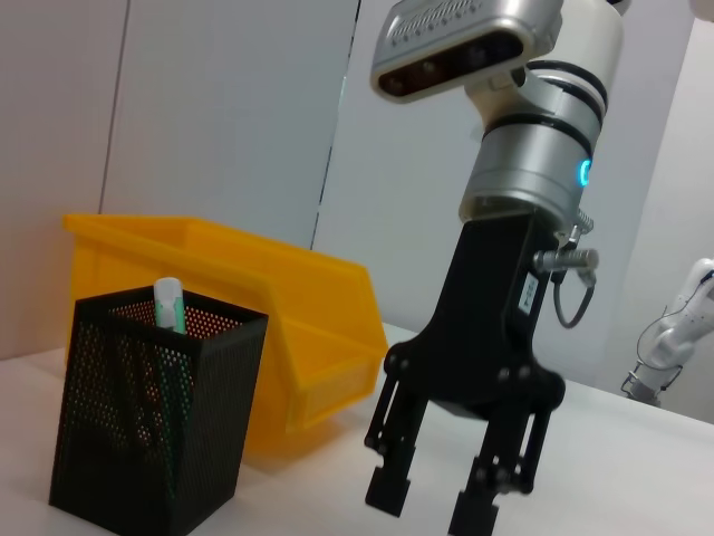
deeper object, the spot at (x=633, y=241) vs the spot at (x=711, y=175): the spot at (x=711, y=175)
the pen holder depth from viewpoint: 32.0cm
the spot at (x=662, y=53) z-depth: 77.3cm
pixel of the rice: not visible
